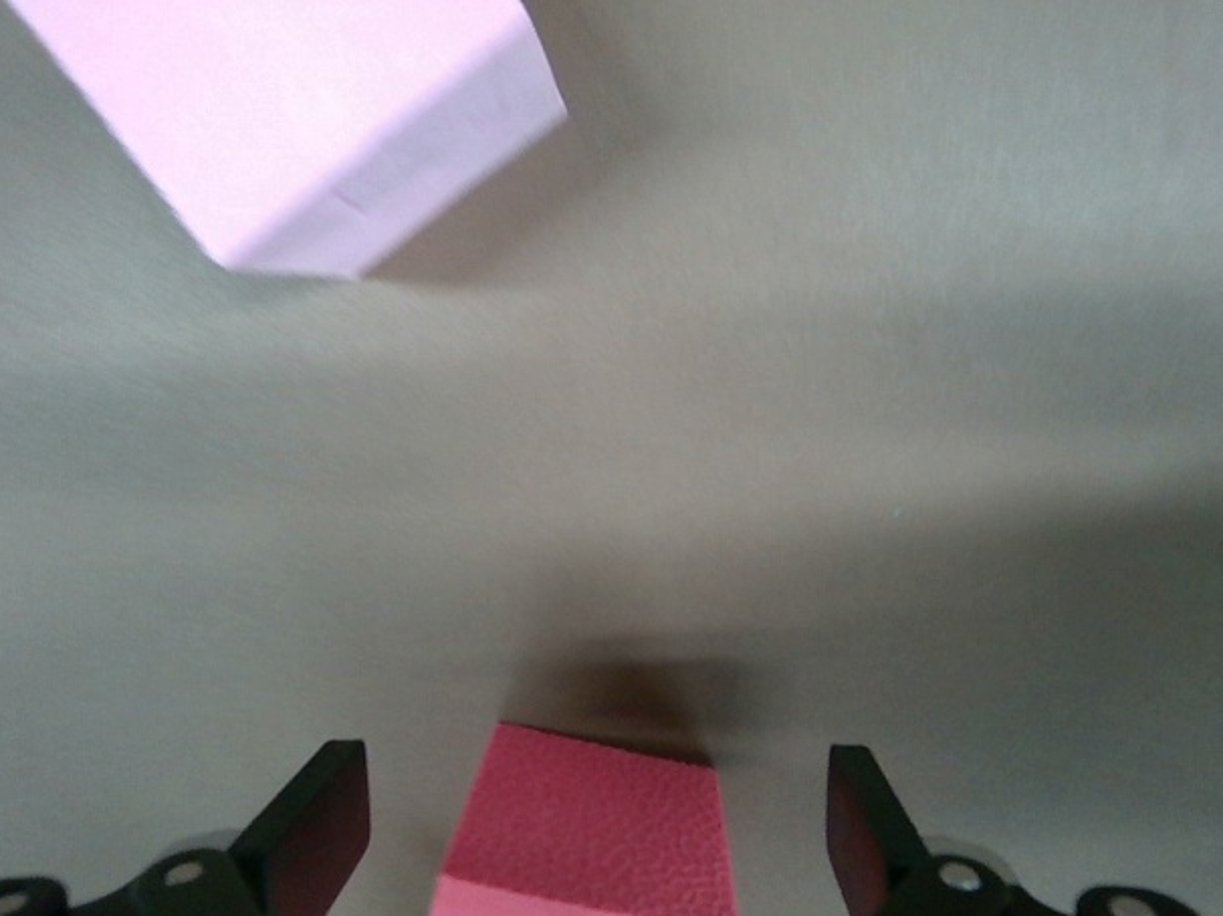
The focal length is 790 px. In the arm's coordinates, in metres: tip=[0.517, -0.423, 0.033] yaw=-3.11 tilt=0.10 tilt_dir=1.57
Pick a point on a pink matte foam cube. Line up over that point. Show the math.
Pink matte foam cube: at (588, 856)
Going straight down, the gripper lands at: (607, 700)
Offset right in the picture ≈ -0.002 m
Offset up in the picture ≈ -0.015 m
Picture right, in the arm's axes = (cos(yaw), sin(yaw)) = (cos(-3.11), sin(-3.11)) = (-1.000, -0.032)
Picture up, in the arm's axes = (-sin(yaw), cos(yaw)) = (0.032, -1.000)
Move = offset right × picture right + offset up × picture up = -0.002 × (-1.000, -0.032) + (-0.015) × (0.032, -1.000) = (0.002, 0.015) m
New position = tip + move = (0.517, -0.423) + (0.002, 0.015) = (0.519, -0.408) m
Distance to move = √(0.002² + 0.015²) = 0.015 m
Already lined up (within 0.02 m)? 0.015 < 0.02, so yes
